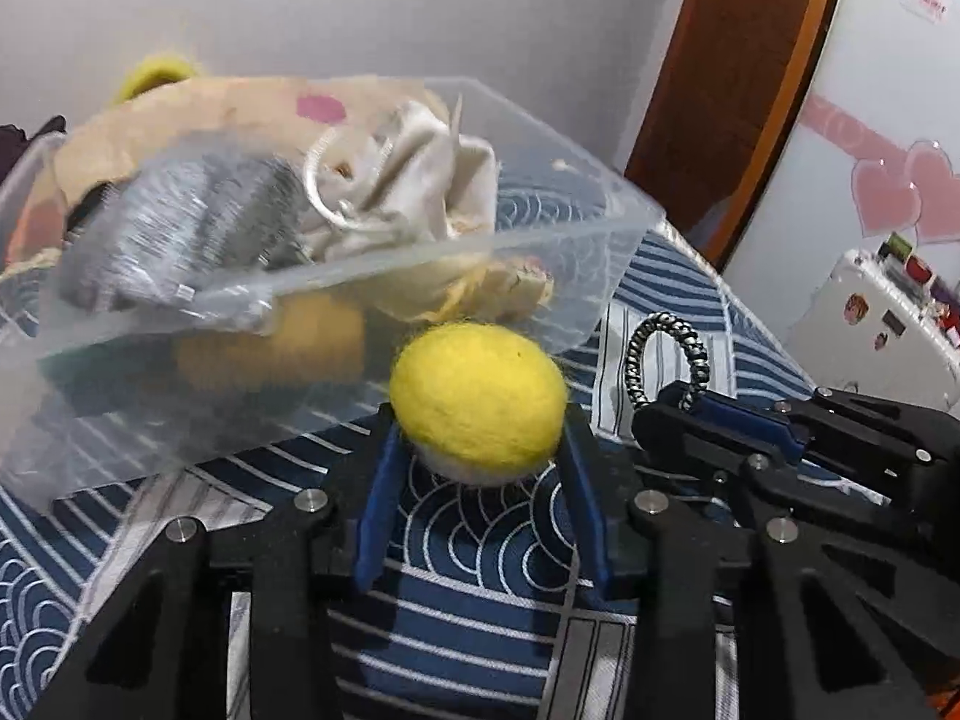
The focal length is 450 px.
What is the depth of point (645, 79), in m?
1.996
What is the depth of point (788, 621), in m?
0.042
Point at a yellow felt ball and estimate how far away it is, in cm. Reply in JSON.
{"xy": [478, 397], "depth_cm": 9.7}
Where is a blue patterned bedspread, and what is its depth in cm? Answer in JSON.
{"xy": [468, 570], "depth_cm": 11.8}
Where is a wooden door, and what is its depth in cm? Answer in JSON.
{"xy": [751, 15], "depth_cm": 140.2}
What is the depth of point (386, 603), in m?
0.107
